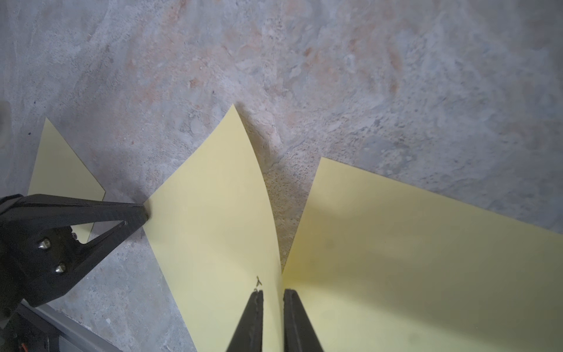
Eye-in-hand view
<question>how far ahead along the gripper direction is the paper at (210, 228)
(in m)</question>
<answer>I'd say 0.067 m.</answer>
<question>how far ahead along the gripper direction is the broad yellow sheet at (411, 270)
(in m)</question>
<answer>I'd say 0.018 m.</answer>
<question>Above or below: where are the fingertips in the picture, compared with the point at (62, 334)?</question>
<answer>The fingertips appear above the point at (62, 334) in the picture.</answer>
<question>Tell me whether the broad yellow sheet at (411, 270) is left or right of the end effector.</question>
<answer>Right, that's it.</answer>
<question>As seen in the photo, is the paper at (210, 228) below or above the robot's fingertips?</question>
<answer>The paper at (210, 228) appears above the robot's fingertips in the photo.</answer>
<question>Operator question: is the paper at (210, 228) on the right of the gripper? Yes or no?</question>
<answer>No</answer>
